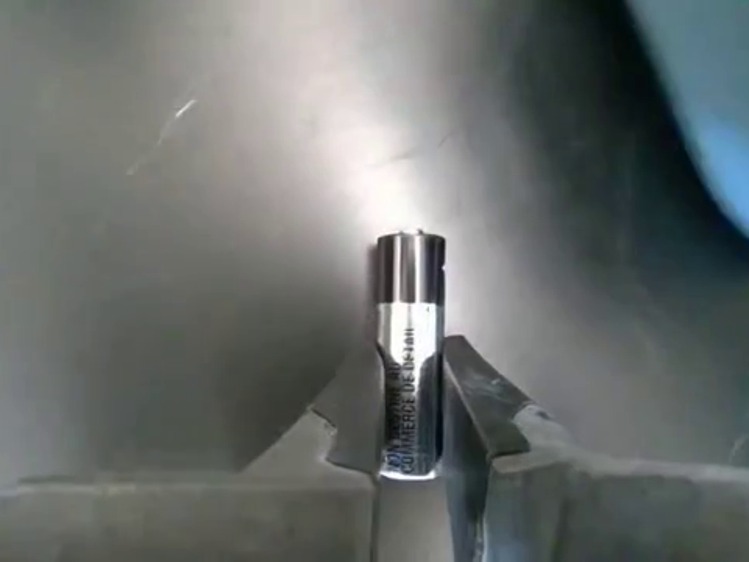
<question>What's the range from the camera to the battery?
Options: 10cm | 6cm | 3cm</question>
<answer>10cm</answer>
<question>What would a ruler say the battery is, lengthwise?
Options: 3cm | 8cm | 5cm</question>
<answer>5cm</answer>
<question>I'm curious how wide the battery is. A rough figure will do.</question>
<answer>1cm</answer>
